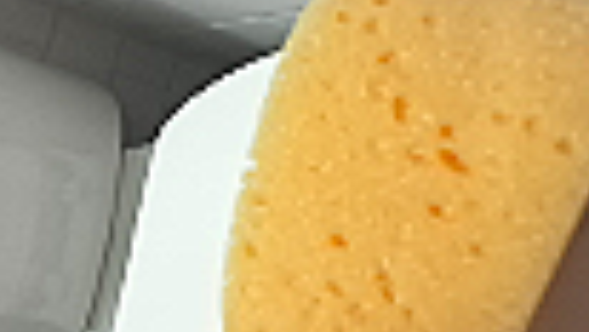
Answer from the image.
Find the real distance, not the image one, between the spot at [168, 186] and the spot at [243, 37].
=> The estimated distance from the spot at [243, 37] to the spot at [168, 186] is 8.5 inches.
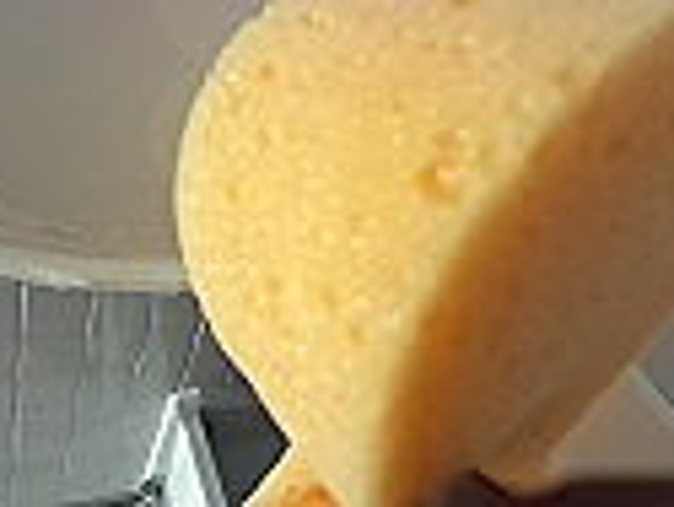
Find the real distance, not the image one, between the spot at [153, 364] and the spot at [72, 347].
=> The estimated distance from the spot at [72, 347] to the spot at [153, 364] is 5.3 inches.
